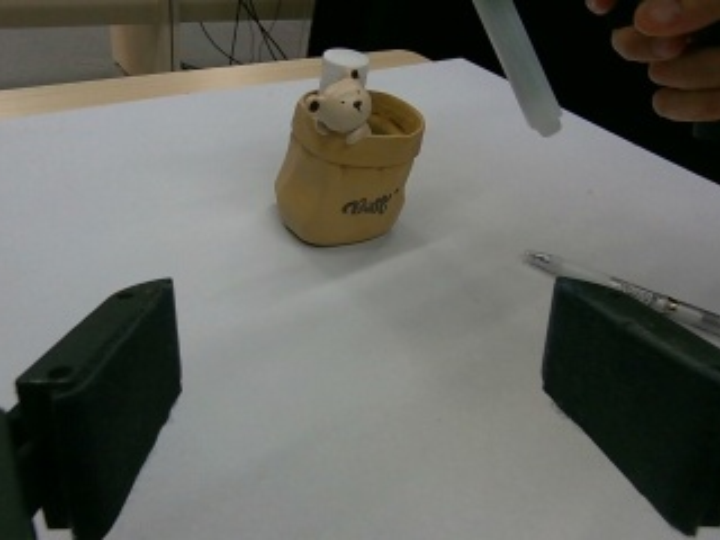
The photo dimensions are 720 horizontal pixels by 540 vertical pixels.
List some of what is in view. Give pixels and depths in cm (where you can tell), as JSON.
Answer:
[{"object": "holder", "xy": [352, 169], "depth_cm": 27.7}, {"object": "pen", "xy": [644, 298]}]

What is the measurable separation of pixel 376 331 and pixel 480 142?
284mm

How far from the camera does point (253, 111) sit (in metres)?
0.44

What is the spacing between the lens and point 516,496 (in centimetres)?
21.4

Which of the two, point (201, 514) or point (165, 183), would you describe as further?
point (165, 183)

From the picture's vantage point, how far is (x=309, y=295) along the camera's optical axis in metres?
0.28

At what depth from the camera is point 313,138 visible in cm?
26.9

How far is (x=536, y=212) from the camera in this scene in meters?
0.40

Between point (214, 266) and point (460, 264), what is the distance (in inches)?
6.23

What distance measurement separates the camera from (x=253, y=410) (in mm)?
216

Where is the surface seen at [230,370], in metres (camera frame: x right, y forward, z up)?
(-0.062, 0.229, -0.048)

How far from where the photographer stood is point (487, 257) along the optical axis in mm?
341

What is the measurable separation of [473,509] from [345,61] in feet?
0.73

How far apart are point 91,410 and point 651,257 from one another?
0.41 metres

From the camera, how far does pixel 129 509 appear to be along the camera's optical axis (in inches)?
6.85

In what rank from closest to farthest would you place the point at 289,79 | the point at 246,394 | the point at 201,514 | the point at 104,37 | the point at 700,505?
the point at 700,505
the point at 201,514
the point at 246,394
the point at 289,79
the point at 104,37

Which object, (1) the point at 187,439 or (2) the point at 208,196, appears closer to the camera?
(1) the point at 187,439

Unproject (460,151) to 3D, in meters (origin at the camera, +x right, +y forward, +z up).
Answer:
(0.091, 0.457, 0.109)
